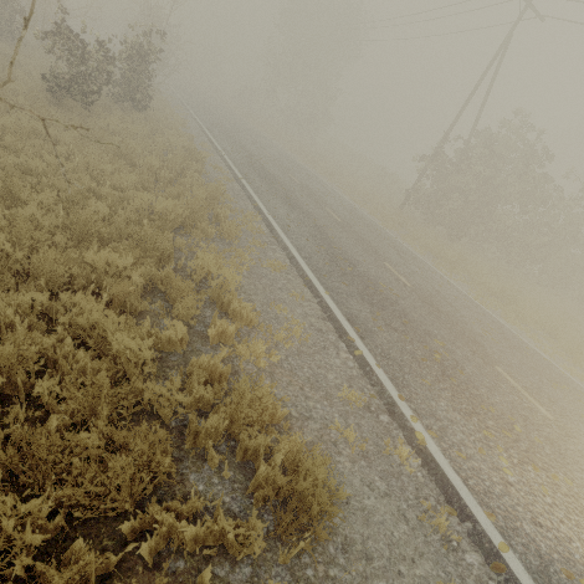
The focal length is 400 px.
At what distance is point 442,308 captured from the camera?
1116 centimetres

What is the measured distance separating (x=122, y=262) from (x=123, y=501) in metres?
3.77

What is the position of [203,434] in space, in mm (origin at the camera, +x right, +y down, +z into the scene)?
(-929, 1481, 4004)

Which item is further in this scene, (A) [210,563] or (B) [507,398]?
(B) [507,398]

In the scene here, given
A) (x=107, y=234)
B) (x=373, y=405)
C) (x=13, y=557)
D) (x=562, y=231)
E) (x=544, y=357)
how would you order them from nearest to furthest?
(x=13, y=557) < (x=373, y=405) < (x=107, y=234) < (x=544, y=357) < (x=562, y=231)

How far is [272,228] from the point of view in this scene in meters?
11.8

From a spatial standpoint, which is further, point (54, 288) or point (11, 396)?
point (54, 288)

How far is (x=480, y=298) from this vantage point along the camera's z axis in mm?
15391

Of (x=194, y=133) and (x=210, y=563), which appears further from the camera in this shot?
(x=194, y=133)

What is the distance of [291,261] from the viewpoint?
398 inches

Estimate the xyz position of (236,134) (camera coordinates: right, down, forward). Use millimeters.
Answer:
(-3696, -10247, 26455)

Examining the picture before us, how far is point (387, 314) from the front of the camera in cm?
909

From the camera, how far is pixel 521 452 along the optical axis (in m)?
6.26

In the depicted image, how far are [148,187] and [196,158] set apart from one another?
3.94m

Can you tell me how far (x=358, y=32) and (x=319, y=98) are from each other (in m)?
7.55

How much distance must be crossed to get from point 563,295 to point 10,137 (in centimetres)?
2553

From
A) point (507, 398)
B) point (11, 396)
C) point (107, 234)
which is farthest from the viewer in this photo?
point (507, 398)

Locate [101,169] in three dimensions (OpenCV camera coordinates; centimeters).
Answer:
(-502, -319, 1029)

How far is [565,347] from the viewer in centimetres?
1374

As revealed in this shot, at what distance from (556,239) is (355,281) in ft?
57.9

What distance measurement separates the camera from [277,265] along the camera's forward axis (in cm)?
949

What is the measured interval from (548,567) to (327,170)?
93.0ft
